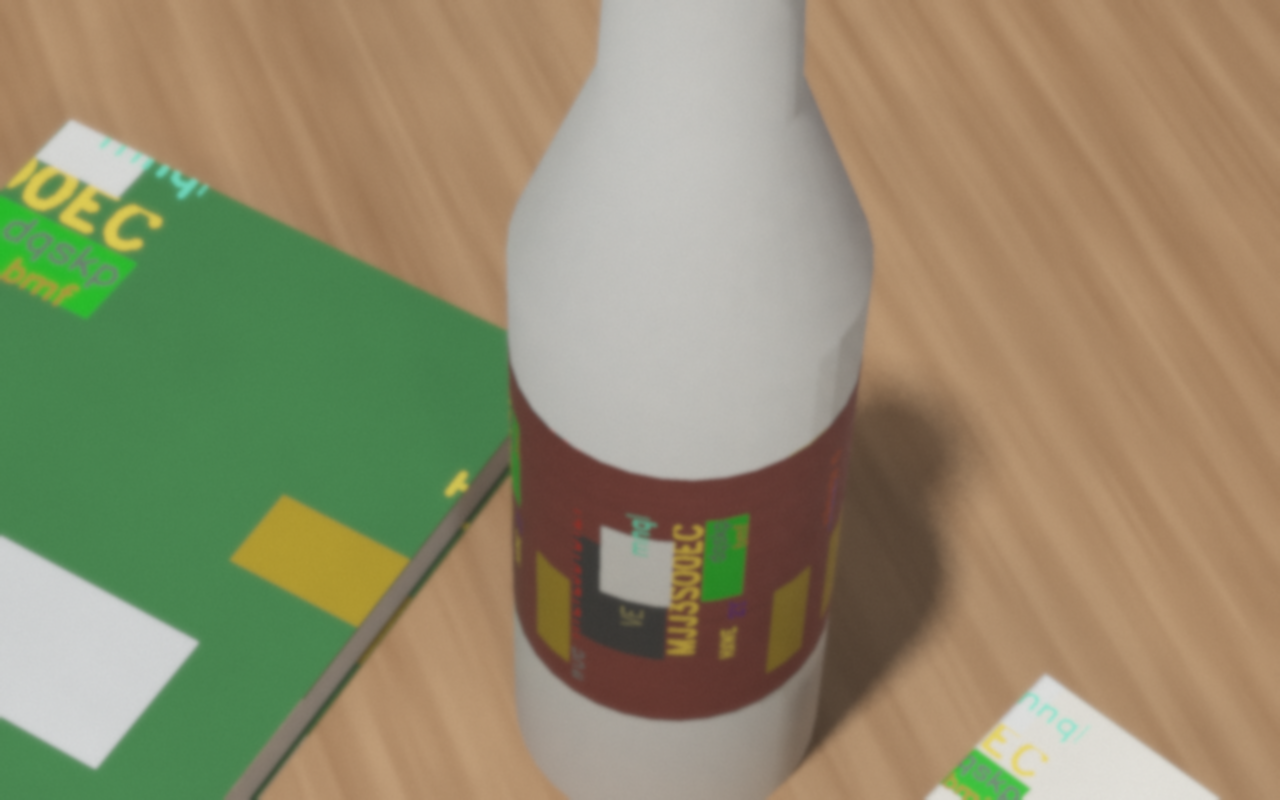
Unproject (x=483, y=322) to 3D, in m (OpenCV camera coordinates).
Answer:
(-0.033, -0.016, 0.639)

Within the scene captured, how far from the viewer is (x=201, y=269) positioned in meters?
0.646

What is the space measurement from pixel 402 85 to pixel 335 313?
8.3 cm

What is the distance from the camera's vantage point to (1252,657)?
609 mm

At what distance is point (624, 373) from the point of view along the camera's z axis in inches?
18.61

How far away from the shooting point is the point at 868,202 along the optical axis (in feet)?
2.236

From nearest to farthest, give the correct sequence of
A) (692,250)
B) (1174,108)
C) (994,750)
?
(692,250) < (994,750) < (1174,108)

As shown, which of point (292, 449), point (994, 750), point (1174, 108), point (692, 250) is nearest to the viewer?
point (692, 250)

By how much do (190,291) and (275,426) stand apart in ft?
0.136

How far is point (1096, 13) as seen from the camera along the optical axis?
28.34 inches

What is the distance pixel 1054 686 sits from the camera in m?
0.528

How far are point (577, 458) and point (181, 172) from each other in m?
0.217

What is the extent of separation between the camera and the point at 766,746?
0.569m

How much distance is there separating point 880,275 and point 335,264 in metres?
0.121

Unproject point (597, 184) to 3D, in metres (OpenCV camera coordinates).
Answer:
(-0.007, -0.033, 0.460)

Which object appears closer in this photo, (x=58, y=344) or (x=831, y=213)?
(x=831, y=213)

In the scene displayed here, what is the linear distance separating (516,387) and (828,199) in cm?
6.8

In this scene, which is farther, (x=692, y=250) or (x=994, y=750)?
(x=994, y=750)

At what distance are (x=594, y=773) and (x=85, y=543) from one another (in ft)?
0.376

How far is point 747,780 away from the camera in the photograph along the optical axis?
575mm

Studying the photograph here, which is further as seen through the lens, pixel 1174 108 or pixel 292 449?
pixel 1174 108

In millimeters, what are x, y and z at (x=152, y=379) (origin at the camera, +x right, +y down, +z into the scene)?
(-102, -4, 627)

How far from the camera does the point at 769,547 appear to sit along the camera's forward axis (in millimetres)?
513
